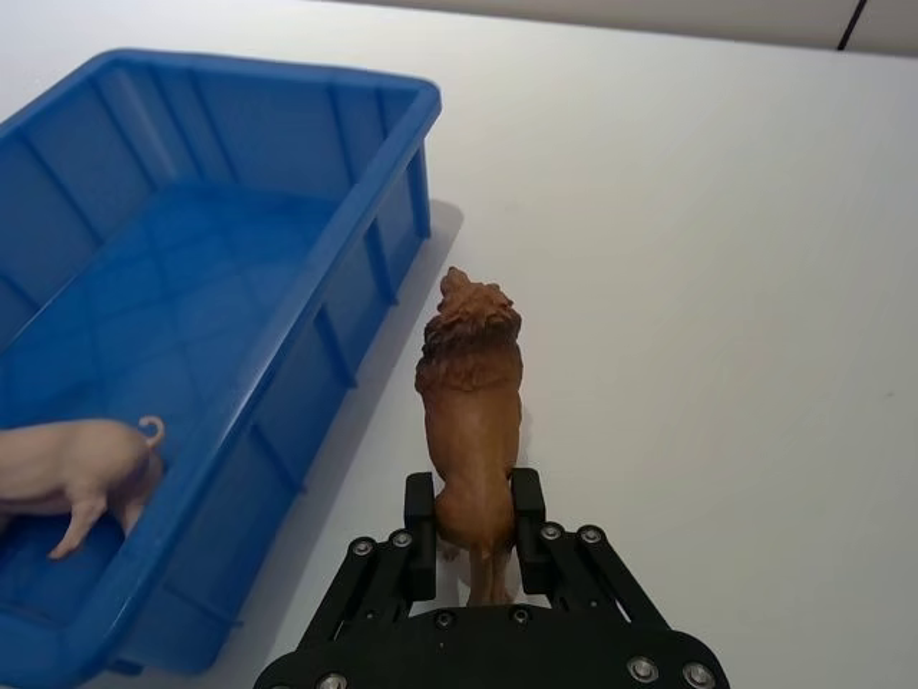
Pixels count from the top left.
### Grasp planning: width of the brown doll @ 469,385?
28 millimetres.

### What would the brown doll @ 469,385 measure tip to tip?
79 millimetres.

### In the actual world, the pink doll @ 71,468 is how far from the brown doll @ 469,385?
132 millimetres.

